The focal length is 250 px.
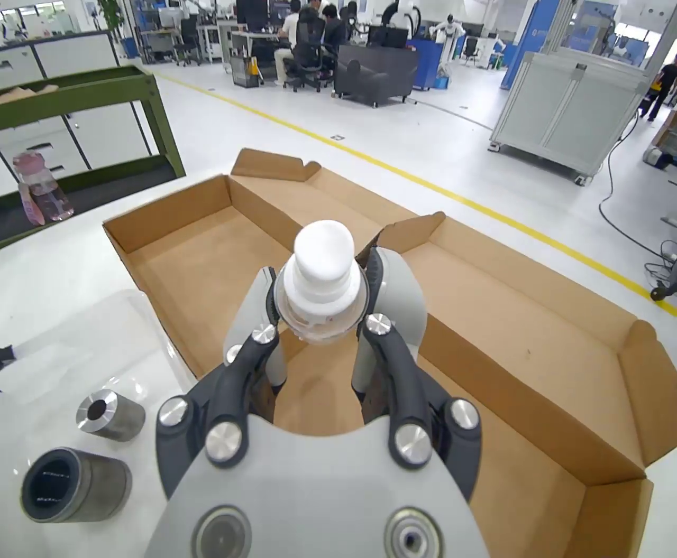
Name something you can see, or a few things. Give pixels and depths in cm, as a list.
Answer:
- shiny steel sleeve (110, 414): 21.5 cm

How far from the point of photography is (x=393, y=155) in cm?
228.8

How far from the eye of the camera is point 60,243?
1.417 feet

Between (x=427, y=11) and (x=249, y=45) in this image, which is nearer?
(x=249, y=45)

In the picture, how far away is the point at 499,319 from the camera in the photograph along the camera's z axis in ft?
0.984

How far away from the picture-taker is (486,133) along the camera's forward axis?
303.0cm

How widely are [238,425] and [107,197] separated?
1.167 m

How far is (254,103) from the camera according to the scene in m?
3.242

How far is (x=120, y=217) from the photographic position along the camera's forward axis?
1.234 ft

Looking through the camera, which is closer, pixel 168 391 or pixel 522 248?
pixel 168 391

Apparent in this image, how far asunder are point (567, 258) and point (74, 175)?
242.5 centimetres

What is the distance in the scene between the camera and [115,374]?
28.4 cm

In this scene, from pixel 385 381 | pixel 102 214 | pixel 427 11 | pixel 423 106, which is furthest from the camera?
pixel 427 11

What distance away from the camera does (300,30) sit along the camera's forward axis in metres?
3.432

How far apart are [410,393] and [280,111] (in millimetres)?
3641

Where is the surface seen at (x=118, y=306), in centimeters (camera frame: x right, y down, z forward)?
(-20.8, 3.5, 24.6)

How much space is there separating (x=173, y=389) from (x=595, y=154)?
10.855ft

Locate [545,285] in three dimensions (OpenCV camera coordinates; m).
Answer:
(0.336, 0.021, 0.369)
